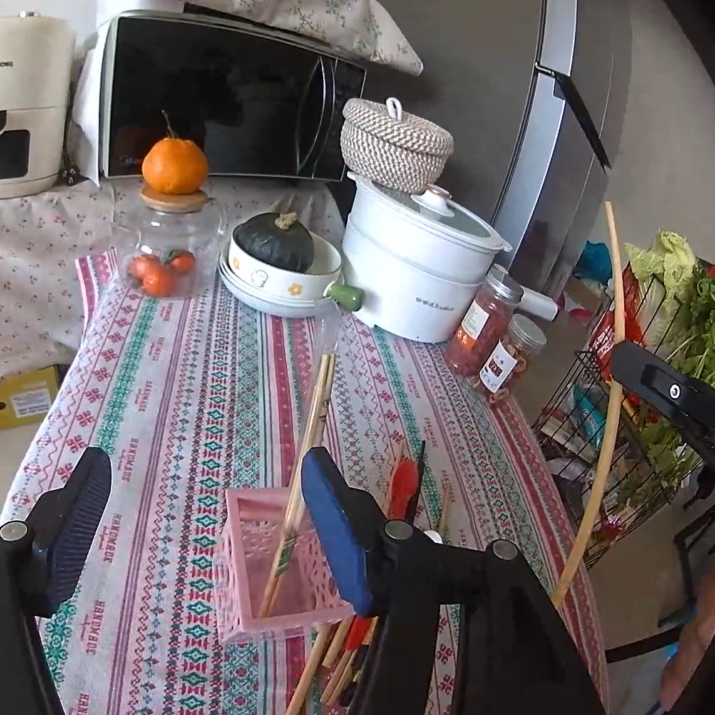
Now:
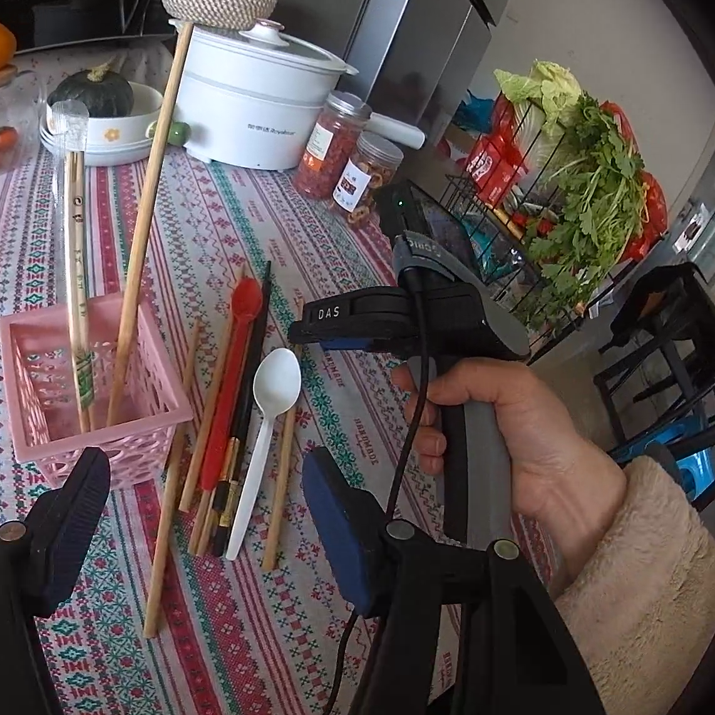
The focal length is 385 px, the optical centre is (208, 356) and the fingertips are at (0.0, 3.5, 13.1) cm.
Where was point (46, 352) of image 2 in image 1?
[254, 521]
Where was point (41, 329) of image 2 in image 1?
[257, 505]
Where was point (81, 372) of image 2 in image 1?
[286, 547]
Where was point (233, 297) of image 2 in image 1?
[393, 475]
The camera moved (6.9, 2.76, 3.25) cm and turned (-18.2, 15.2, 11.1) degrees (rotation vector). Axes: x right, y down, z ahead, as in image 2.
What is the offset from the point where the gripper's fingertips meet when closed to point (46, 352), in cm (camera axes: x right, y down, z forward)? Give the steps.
Same point in image 1: (254, 521)
Lens distortion: too large to triangulate
Depth by eye ≈ 19.9 cm
Right of the camera ≈ -8.9 cm
Down from the camera ≈ -0.2 cm
From the fingertips = (right, down, depth) - fingertips = (-8.9, -0.2, 19.9) - (0.0, 3.5, 13.1) = (-8.9, -3.7, 6.8) cm
Would the fingertips close on that exact spot? no
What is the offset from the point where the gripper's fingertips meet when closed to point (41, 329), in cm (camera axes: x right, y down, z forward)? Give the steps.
Same point in image 1: (257, 505)
Lens distortion: too large to triangulate
Depth by eye ≈ 18.6 cm
Right of the camera ≈ -8.7 cm
Down from the camera ≈ -1.4 cm
From the fingertips = (right, down, depth) - fingertips = (-8.7, -1.4, 18.6) - (0.0, 3.5, 13.1) = (-8.7, -4.9, 5.5) cm
Would the fingertips close on that exact spot? no
